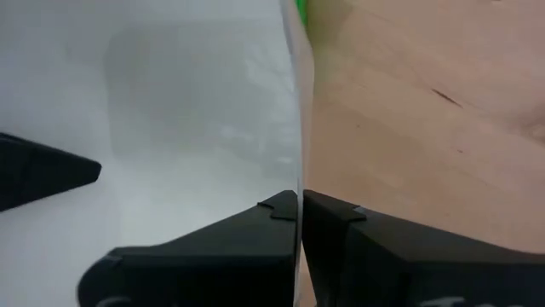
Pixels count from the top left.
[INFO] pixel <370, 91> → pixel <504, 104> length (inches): 4.6
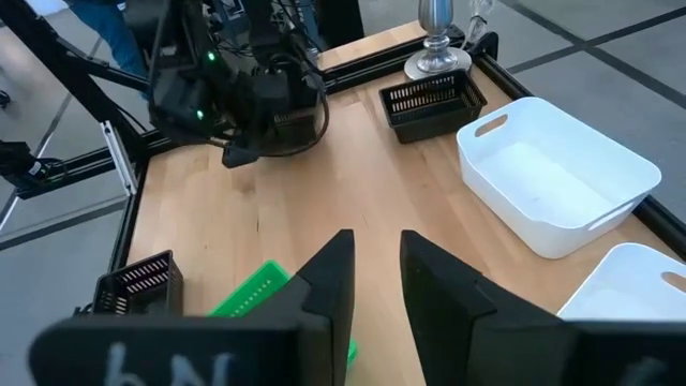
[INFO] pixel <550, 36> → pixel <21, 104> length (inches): 179.8
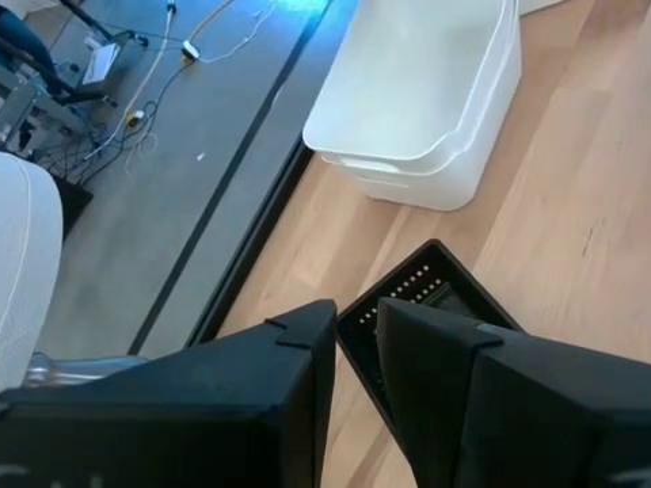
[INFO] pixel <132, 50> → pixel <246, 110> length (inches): 57.5
